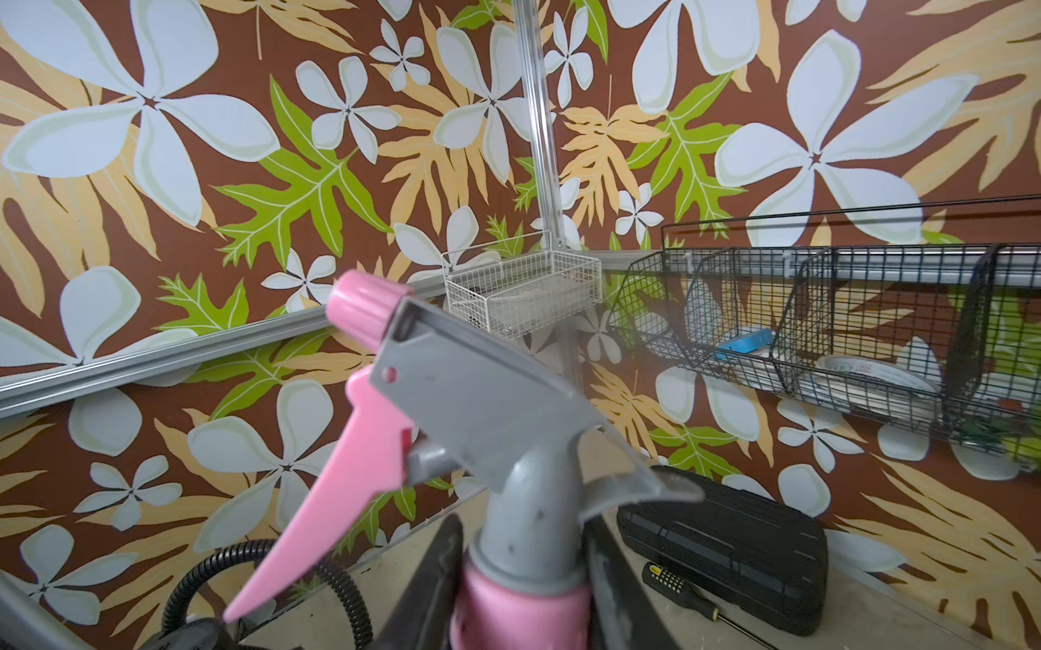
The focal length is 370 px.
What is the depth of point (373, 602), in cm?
55.9
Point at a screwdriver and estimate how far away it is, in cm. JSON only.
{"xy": [663, 580], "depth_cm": 48.7}
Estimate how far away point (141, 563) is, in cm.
50.6
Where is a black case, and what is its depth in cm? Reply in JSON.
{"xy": [743, 545], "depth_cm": 46.5}
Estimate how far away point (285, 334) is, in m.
0.539
